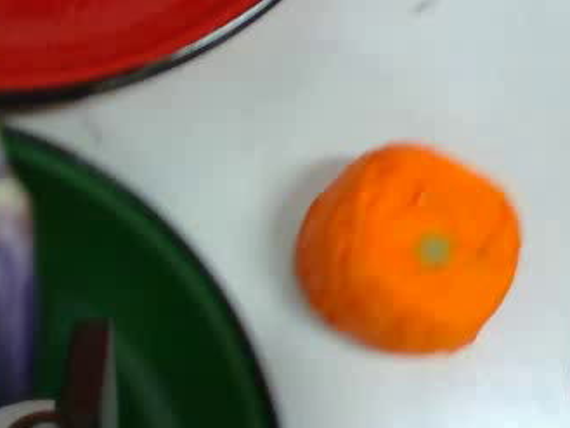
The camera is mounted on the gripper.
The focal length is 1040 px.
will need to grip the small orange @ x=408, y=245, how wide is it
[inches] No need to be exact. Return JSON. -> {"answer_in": 2}
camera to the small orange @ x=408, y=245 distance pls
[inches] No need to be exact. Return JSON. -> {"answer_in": 11}
